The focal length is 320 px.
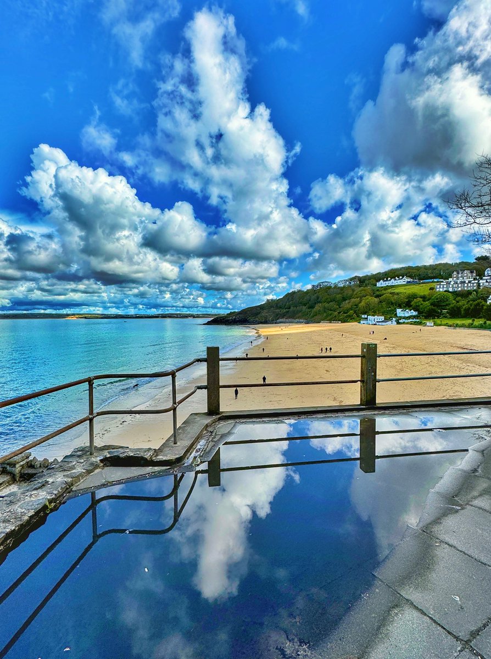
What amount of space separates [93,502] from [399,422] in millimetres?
3994

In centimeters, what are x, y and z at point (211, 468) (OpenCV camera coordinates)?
(-35, 143, 334)

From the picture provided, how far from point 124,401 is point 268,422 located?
1435 centimetres

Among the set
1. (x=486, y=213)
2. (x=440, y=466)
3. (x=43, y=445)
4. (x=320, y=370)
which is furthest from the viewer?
(x=320, y=370)

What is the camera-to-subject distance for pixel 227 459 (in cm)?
354

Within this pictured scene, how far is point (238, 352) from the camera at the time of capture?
120ft

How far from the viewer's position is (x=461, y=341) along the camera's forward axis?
3481cm

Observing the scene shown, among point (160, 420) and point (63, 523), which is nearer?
point (63, 523)

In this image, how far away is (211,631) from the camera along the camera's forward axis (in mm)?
1600

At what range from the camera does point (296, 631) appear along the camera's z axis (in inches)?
61.9

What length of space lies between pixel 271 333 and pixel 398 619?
6918 cm

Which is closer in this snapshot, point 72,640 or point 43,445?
point 72,640

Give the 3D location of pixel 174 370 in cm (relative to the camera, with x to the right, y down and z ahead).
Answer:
(-84, 50, 388)

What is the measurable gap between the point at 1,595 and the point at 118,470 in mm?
1553

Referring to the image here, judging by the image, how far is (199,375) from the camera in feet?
79.9

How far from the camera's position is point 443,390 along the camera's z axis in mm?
15195

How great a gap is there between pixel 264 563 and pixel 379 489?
1350mm

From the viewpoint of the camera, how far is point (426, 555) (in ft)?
6.77

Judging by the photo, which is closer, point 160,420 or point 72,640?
point 72,640

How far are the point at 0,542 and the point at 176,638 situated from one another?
1.44 metres

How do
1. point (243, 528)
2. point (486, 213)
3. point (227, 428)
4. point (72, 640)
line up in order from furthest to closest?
point (486, 213)
point (227, 428)
point (243, 528)
point (72, 640)

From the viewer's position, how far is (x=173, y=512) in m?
2.59

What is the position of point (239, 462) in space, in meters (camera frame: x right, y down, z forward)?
(-0.07, 1.41, 3.46)
